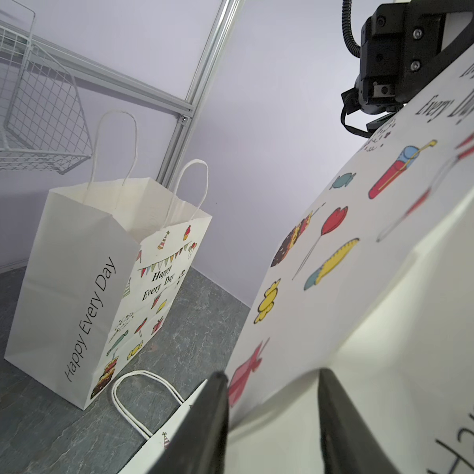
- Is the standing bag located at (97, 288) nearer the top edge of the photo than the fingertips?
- Yes.
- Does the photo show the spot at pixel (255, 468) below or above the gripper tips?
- The spot at pixel (255, 468) appears below the gripper tips in the photo.
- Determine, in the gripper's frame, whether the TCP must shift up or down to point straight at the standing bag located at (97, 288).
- You'd move down.
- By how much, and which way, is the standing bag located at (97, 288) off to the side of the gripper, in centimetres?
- My estimate is 22.1 cm to the left.
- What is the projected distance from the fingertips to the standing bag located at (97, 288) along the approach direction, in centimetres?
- The standing bag located at (97, 288): 21.7 cm.
